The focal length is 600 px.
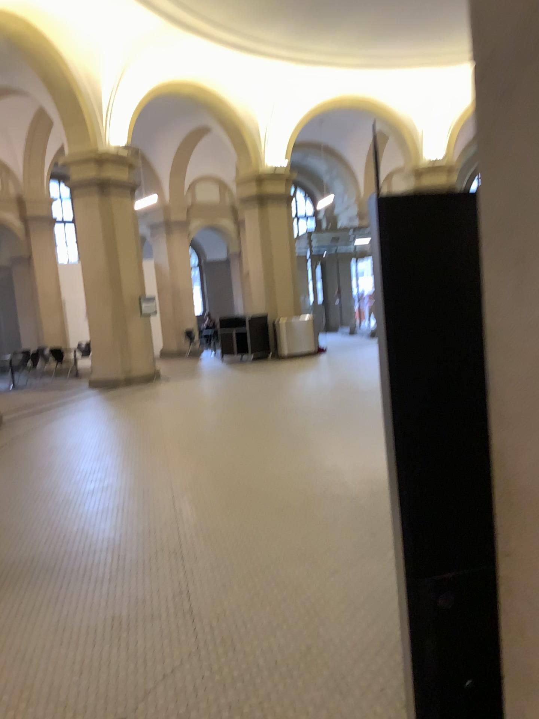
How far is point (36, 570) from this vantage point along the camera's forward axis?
3.65 m

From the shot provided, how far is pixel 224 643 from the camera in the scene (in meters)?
2.70

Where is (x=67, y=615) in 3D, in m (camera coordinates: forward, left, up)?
(3.07, 1.04, -1.32)

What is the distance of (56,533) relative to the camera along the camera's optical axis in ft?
13.8

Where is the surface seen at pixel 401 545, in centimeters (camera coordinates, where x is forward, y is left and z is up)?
(180, -39, -56)

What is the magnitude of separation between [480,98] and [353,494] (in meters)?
3.82

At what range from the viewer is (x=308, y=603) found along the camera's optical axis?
298cm

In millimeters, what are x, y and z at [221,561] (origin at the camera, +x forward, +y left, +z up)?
(3551, 290, -1213)

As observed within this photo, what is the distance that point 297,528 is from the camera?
3977mm

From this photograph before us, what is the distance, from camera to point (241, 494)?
4754 mm

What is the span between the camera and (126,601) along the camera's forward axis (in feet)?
10.4

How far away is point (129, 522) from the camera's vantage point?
170 inches

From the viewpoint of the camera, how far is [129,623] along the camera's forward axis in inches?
116

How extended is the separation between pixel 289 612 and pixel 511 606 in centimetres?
199
